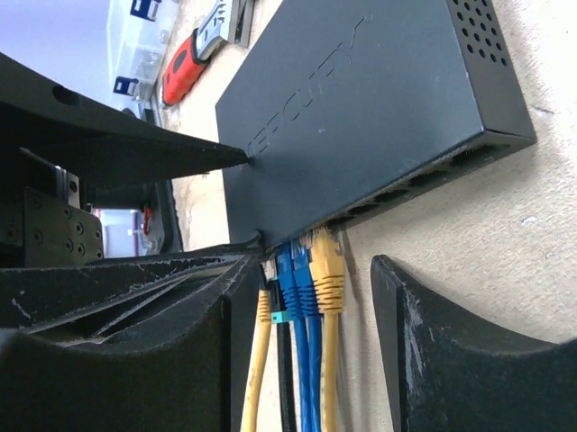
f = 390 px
Q1. Between point [507, 234] and point [77, 108], which is nearer the lens?
A1. point [507, 234]

Q2. Distance between point [335, 334] and point [507, 234] please
In cm, please.
A2. 8.0

Q3. By what amount is point [384, 414] deeper than point [450, 245]? In cm, please.
A3. 2.5

Q4. For this photo, is point [421, 22] or point [335, 334] closer to the camera?
A4. point [421, 22]

Q5. I'm checking: point [386, 335] further than 27 cm from the camera?
A5. no

